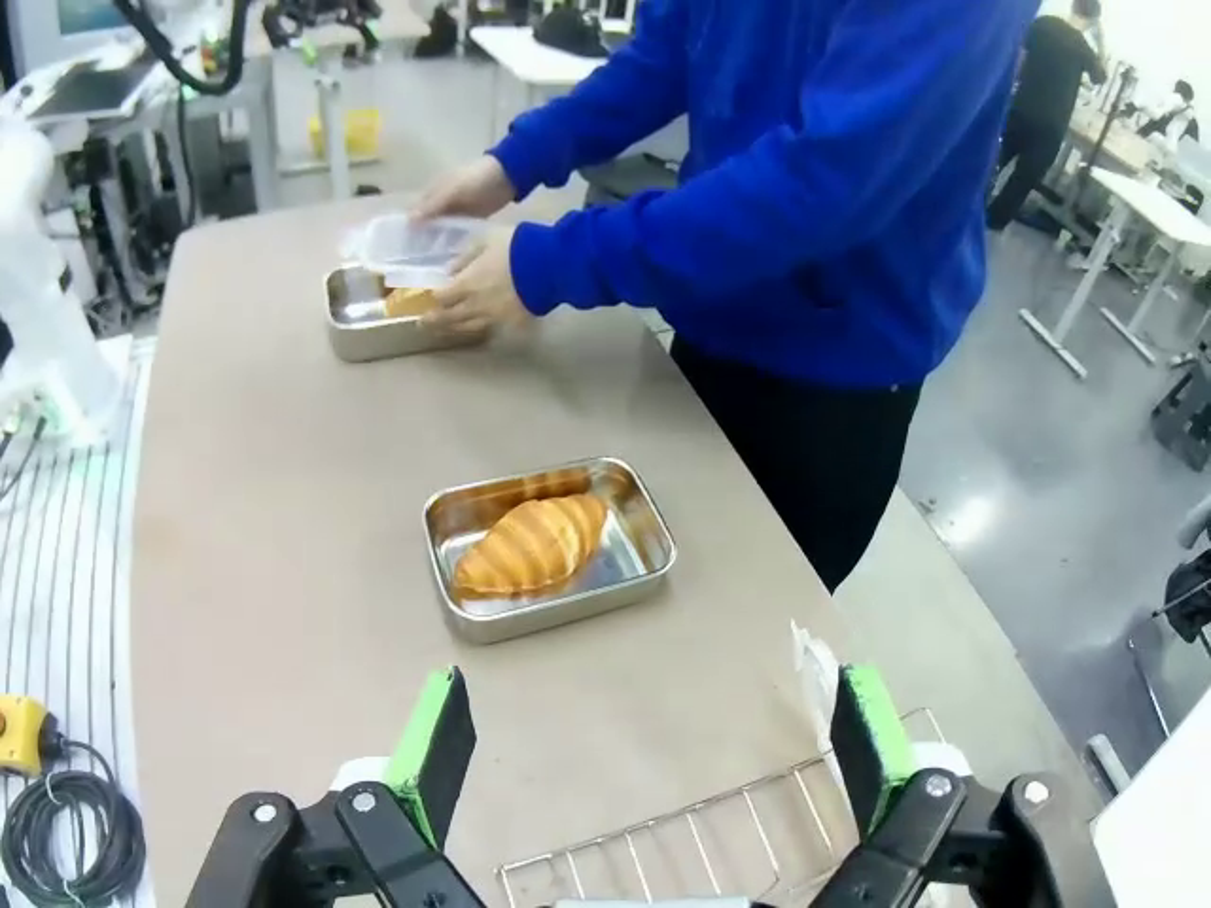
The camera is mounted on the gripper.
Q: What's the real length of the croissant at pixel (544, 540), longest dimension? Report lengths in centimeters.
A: 11.2 centimeters
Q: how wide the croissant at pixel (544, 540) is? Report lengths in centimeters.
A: 7.2 centimeters
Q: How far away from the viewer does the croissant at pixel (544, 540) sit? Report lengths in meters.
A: 0.540 meters
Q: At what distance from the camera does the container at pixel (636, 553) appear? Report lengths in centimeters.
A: 59.2 centimeters
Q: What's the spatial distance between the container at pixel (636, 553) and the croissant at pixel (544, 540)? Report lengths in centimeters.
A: 9.3 centimeters
